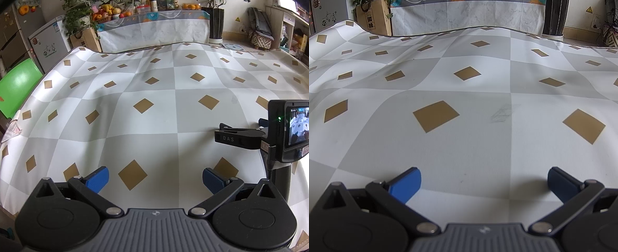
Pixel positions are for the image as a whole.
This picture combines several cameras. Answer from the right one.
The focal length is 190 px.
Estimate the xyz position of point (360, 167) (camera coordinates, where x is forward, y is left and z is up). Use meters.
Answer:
(0.170, 0.102, -0.040)

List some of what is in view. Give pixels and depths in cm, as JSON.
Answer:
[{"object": "side table", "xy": [467, 9], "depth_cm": 129.7}, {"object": "tall black planter", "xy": [555, 11], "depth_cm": 120.6}, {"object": "grey-and-white checked tablecloth", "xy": [480, 132], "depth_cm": 19.4}]

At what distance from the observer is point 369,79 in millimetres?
415

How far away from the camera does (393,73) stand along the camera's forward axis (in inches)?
17.06

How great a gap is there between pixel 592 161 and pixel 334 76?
593 millimetres

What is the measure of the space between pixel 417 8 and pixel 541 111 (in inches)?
59.98

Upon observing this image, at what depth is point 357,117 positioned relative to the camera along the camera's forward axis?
234 mm

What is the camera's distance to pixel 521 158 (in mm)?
165

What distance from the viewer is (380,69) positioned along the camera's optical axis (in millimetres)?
475

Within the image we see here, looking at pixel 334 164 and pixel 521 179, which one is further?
pixel 334 164

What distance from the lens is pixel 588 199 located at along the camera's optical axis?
2.67 inches

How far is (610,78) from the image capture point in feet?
1.118

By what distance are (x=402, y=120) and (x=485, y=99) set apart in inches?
4.09

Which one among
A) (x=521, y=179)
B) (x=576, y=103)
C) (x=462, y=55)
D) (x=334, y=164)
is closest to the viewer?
(x=521, y=179)

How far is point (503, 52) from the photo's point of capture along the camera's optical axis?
467 mm

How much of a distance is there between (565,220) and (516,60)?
0.436 m

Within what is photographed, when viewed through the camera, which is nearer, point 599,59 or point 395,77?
point 395,77

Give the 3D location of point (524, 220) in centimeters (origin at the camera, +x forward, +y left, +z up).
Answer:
(12.1, -4.2, -6.7)
